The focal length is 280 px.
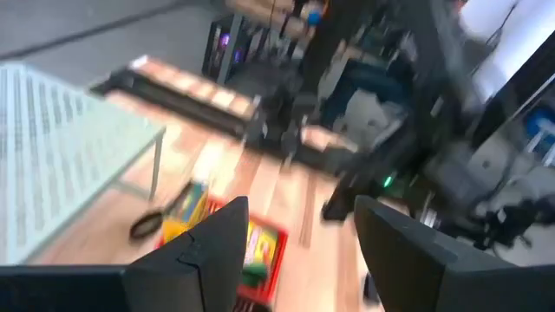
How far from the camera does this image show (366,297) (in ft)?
1.468

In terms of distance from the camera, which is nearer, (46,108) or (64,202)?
(64,202)

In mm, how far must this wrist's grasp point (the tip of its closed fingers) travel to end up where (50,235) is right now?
234

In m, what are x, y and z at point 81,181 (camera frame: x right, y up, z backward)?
(-0.194, -0.022, -0.272)

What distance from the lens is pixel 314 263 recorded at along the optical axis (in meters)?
0.463

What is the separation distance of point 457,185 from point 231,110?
0.519m

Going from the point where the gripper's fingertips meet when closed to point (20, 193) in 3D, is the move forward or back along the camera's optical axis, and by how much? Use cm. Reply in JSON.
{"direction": "forward", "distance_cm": 13.2}

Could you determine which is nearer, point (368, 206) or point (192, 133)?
point (368, 206)

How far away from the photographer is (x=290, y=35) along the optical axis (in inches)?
69.35

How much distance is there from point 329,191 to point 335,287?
0.728 feet

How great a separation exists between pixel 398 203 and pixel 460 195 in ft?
1.195

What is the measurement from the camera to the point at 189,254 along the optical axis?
62 millimetres

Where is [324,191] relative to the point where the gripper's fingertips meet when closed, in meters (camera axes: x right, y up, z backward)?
(0.089, -0.053, -0.503)

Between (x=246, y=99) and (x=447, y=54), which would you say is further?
(x=246, y=99)

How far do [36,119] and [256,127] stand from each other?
1.312 ft

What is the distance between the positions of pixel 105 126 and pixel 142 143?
49 millimetres

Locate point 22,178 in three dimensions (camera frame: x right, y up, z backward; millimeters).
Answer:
(-235, -18, -253)

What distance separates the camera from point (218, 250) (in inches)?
2.72

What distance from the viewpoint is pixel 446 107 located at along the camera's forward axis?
316 millimetres

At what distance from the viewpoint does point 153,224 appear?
40.1 cm

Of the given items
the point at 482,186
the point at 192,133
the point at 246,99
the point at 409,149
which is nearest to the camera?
the point at 482,186

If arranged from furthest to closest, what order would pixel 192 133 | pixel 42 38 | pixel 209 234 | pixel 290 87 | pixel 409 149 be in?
pixel 42 38 > pixel 192 133 > pixel 290 87 > pixel 409 149 > pixel 209 234

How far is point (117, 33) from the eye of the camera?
2.706m

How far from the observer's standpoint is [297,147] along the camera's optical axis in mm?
658

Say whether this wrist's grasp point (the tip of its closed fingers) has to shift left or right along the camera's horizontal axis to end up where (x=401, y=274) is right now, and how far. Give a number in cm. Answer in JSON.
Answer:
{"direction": "right", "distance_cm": 2.3}

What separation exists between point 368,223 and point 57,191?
284 mm

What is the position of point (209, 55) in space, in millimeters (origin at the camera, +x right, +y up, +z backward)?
(-648, 962, -2597)
